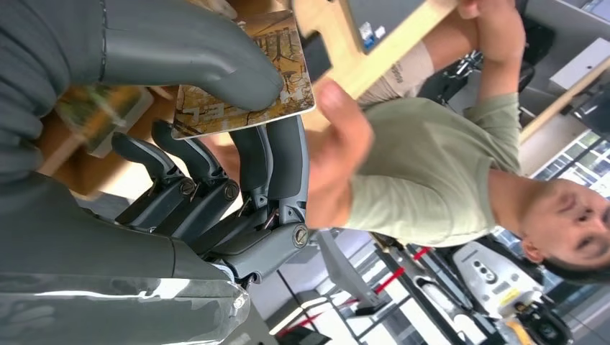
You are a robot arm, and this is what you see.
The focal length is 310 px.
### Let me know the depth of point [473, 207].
600 mm

